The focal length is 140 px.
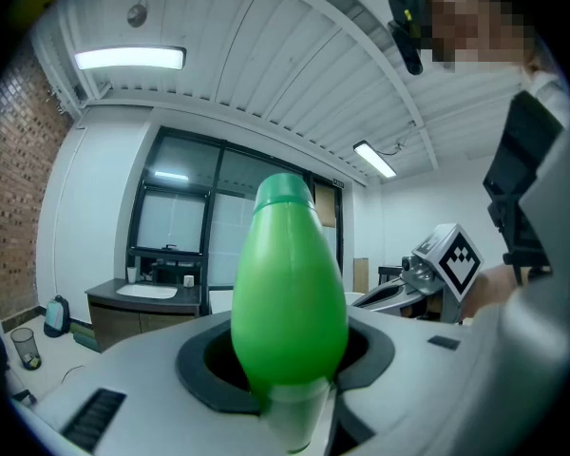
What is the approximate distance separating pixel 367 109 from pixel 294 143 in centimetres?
111.5

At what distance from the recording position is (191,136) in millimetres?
1562

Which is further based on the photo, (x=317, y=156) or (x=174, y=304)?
(x=317, y=156)

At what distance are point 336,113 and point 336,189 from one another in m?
1.65

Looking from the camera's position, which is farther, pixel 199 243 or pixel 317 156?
pixel 317 156

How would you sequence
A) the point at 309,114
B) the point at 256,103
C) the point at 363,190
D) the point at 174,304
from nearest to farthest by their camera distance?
the point at 174,304 < the point at 256,103 < the point at 309,114 < the point at 363,190

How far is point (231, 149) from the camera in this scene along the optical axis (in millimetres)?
1890

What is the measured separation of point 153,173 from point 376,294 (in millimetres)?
2254

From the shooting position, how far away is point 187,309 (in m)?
0.70

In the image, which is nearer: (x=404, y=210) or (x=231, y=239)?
(x=231, y=239)

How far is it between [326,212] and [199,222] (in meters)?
2.21

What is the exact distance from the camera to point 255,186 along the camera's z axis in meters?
2.07

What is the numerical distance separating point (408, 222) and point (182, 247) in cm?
380.1

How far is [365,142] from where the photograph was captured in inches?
57.54

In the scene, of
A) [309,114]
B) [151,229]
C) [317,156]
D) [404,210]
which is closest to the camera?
[151,229]

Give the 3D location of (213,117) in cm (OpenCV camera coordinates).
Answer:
(-86.1, -134.5, 137.5)

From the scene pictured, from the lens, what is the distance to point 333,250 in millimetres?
2780

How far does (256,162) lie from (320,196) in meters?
1.36

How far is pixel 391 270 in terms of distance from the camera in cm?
220.5

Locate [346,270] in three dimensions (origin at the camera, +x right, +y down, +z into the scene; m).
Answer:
(1.232, 0.848, 2.694)

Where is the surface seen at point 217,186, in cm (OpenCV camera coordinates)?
(-88.8, -54.5, 173.9)

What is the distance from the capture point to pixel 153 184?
1.27m

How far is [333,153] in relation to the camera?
7.820 ft
